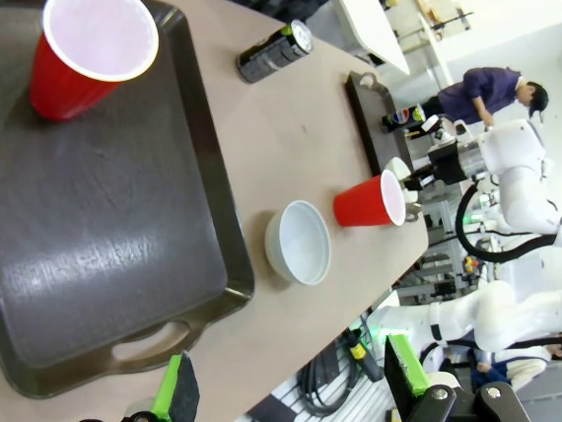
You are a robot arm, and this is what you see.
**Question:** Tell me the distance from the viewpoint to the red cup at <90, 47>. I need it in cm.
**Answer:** 25.8 cm

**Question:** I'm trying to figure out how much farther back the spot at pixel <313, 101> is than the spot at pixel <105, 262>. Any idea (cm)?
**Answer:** 37.6 cm

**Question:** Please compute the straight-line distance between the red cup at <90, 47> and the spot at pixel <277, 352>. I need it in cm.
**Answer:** 41.1 cm

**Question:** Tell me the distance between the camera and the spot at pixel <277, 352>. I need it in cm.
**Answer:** 44.5 cm

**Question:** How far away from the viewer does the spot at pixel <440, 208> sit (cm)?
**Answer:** 237.7 cm

